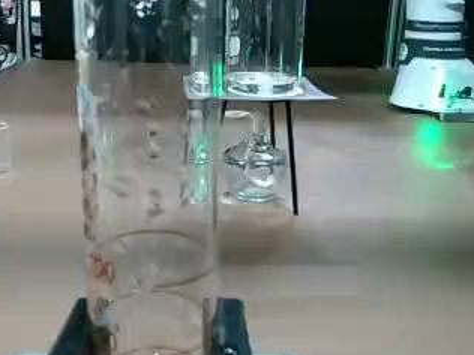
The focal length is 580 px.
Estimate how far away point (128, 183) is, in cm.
11.8
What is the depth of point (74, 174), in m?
0.750
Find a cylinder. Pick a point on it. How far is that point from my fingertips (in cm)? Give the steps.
Where the fingertips would meet: at (160, 328), depth ≈ 15.6 cm
Cylinder: at (147, 38), depth ≈ 11.1 cm
Ahead = object depth - fingertip depth = 11.1 - 15.6 = -4.5 cm
Right of the fingertips ≈ 0.0 cm
Down from the fingertips ≈ -7.0 cm
Straight-line distance = √(ahead² + right² + down²) = √((-4.5)² + 0.0² + (-7.0)²) = 8.3 cm
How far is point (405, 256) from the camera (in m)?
0.541
